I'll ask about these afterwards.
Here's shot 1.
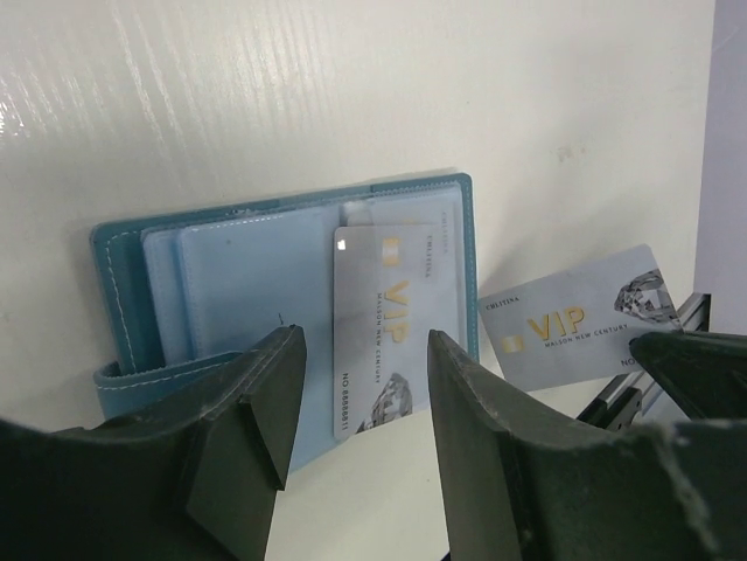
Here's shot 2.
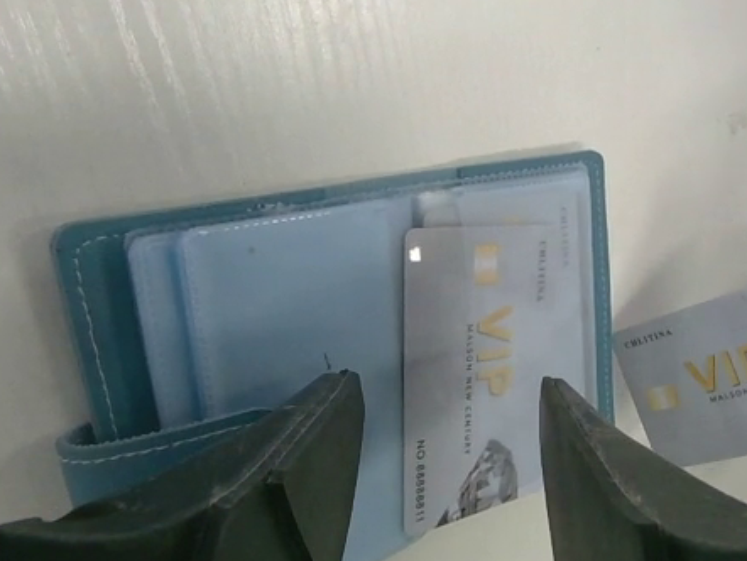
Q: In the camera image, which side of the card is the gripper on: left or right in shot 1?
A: Left.
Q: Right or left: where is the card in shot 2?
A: Right.
